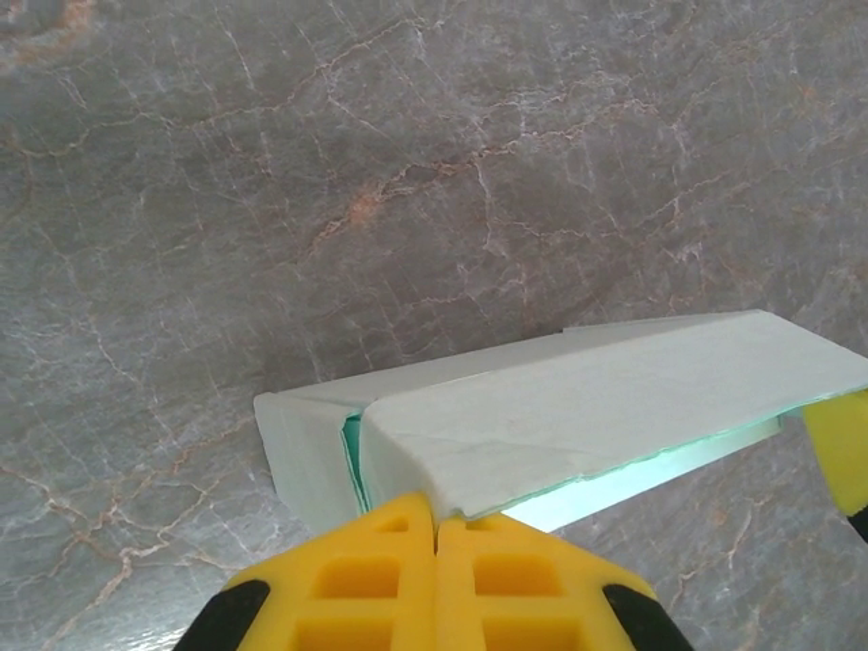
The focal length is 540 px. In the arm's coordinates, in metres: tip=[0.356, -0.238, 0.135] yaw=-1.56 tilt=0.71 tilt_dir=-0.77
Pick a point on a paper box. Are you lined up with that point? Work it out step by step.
Paper box: pixel (552, 427)
Spot straight below the gripper: (325, 463)
Offset right in the picture ~ 0.024 m
Offset up in the picture ~ 0.016 m
Picture right, in the arm's axes = (cos(yaw), sin(yaw)) = (cos(-1.56), sin(-1.56)) = (0.011, -1.000)
Picture up, in the arm's axes = (-sin(yaw), cos(yaw)) = (1.000, 0.011)
Move = offset right * picture right + offset up * picture up = 0.024 * (0.011, -1.000) + 0.016 * (1.000, 0.011) = (0.016, -0.024) m
Goal = tip + move = (0.356, -0.238) + (0.016, -0.024) = (0.372, -0.262) m
Distance to move = sqrt(0.016**2 + (-0.024)**2) = 0.029 m
Lined up (within 0.02 m)? 0.029 >= 0.02, so no
